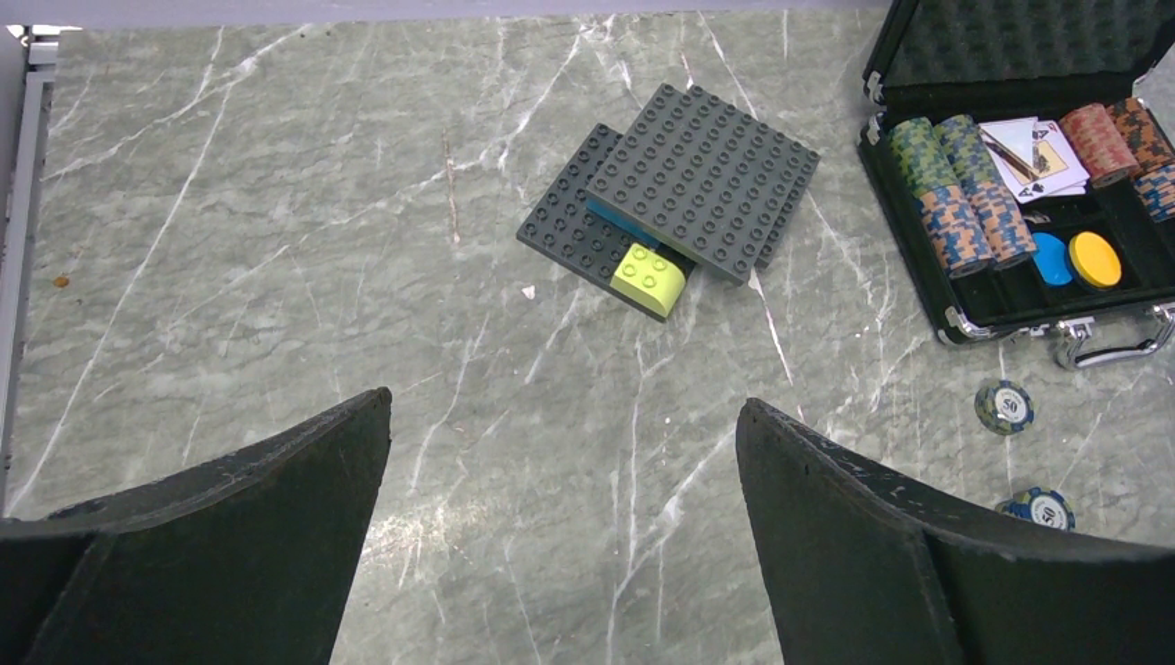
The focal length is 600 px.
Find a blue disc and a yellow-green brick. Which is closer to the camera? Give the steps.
Blue disc: at (1050, 255), depth ≈ 50.6 cm
Yellow-green brick: at (646, 277), depth ≈ 42.4 cm
Depths: 42.4 < 50.6
Closer to the camera: yellow-green brick
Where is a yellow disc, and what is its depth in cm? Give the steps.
Location: (1091, 252)
Edge pixels: (1077, 234), (1112, 286)
Size in pixels = √((1112 - 1077)² + (286 - 234)²) = 63 px
Physical size ≈ 5.1 cm
Depth = focal length × physical size / size in pixels = 600 × 5.1 / 63 = 48.6 cm
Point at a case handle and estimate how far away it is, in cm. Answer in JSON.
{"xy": [1074, 329], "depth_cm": 46.1}
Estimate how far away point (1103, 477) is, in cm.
45.6
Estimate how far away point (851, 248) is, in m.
0.497
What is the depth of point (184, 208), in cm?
42.5
